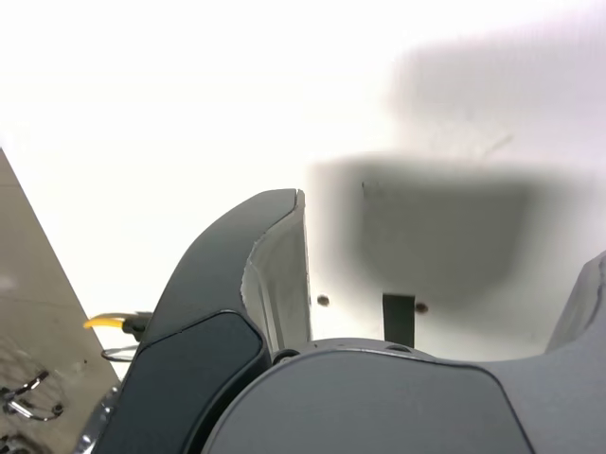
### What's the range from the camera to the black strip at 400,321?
24.6 centimetres

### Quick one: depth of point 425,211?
20.3 centimetres

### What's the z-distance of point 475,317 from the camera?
22.8 centimetres

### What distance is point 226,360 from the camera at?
6.5 centimetres

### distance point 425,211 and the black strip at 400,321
8.3 centimetres

